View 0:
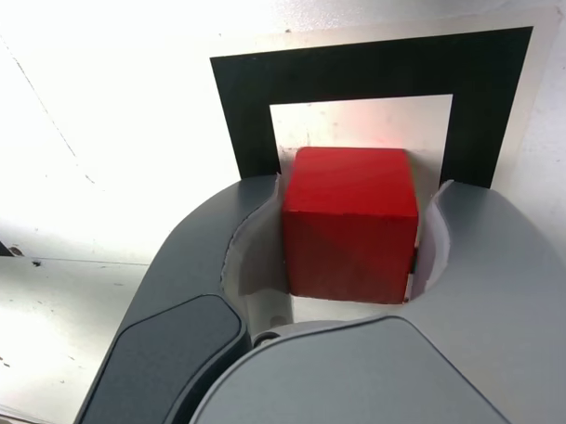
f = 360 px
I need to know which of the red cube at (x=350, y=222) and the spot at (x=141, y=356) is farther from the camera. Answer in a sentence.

I'd go with the red cube at (x=350, y=222).

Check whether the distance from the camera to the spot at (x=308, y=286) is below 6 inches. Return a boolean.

True

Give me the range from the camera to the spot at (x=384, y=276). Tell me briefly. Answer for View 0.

About 5 inches.

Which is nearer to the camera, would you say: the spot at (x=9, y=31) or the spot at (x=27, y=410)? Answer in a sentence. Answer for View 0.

The spot at (x=9, y=31) is nearer the lens.

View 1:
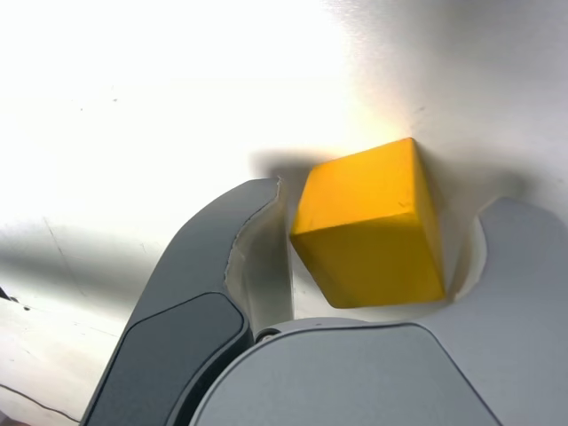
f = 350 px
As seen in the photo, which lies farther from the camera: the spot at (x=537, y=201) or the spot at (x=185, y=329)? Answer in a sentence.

The spot at (x=537, y=201) is farther.

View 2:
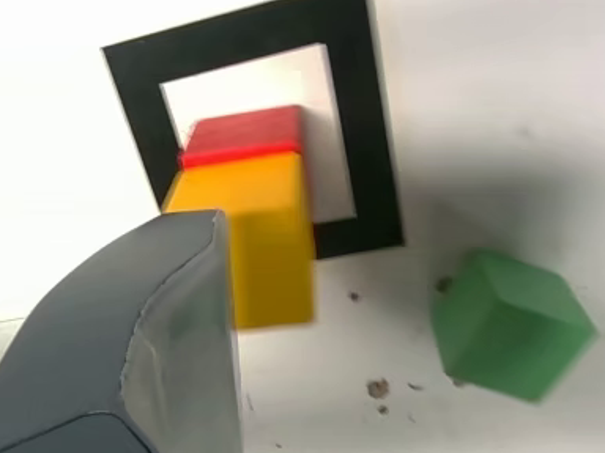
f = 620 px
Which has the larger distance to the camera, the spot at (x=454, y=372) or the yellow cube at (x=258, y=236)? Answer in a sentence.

The spot at (x=454, y=372) lies farther out.

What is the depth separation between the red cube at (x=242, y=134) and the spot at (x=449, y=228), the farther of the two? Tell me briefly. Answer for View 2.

2 inches, approximately.

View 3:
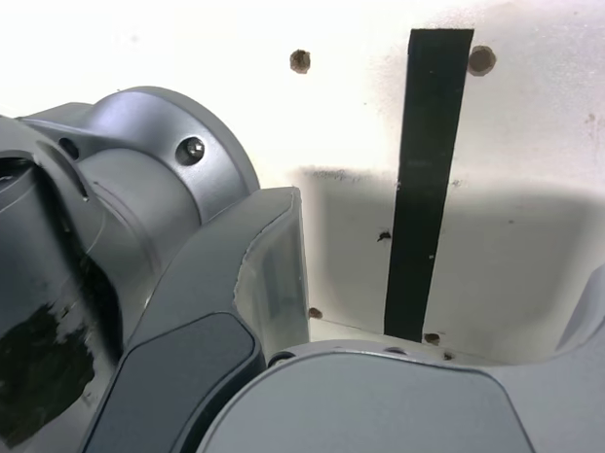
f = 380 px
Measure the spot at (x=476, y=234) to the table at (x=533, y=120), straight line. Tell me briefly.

Around 2 inches, point to point.

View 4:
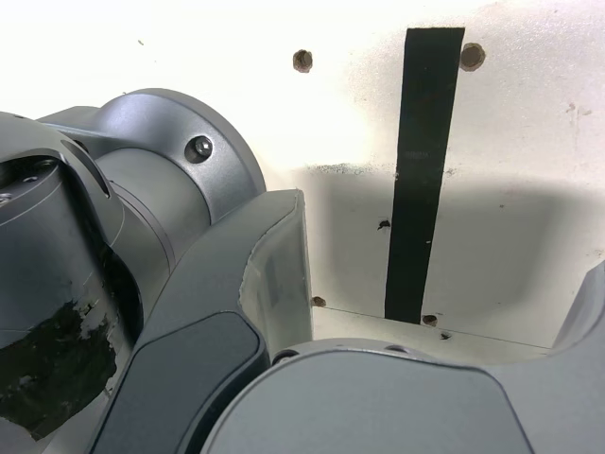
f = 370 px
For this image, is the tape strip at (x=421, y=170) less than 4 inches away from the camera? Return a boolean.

False

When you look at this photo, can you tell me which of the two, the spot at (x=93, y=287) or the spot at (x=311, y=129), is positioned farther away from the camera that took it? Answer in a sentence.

It's the spot at (x=311, y=129).

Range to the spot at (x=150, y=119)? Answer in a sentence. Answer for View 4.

The spot at (x=150, y=119) sits about 7 inches away.

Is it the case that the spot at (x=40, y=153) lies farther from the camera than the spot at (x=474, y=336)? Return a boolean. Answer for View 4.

False

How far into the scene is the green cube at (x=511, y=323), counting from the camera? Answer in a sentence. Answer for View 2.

It's about 9 inches away.

